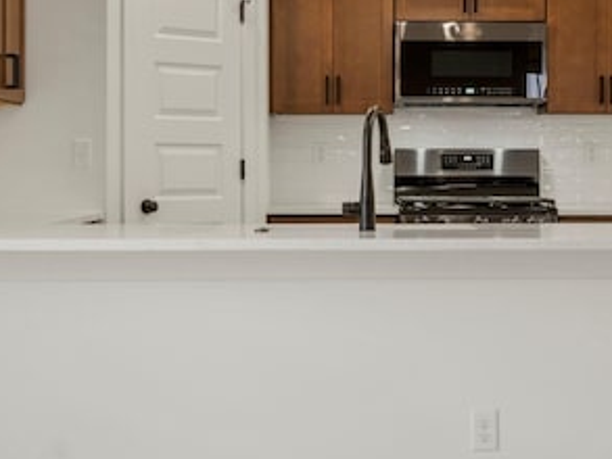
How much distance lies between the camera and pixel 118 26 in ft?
15.6

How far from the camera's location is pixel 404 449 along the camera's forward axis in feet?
10.2

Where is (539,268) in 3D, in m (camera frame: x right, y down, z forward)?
(0.65, 0.11, 3.04)

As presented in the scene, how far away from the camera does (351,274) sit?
3075 mm

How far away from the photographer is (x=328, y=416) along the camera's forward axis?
123 inches

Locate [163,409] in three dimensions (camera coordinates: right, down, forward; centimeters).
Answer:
(-39, 50, 314)

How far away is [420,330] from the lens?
121 inches

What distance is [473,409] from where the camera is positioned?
3.09 m

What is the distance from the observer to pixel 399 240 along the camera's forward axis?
9.62ft

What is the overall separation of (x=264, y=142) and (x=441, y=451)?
2.38 m

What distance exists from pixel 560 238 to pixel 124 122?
242 cm

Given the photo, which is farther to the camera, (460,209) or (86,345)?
(460,209)

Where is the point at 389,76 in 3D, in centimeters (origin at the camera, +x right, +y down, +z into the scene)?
(41, -75, 533)

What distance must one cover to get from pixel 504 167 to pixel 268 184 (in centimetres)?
122

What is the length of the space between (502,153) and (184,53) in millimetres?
1731

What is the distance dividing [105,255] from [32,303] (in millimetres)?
247

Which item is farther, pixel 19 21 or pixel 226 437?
pixel 19 21

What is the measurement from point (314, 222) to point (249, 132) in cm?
52

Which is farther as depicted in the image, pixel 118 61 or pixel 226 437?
pixel 118 61

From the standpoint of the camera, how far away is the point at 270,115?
18.2 ft

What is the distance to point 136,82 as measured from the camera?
189 inches
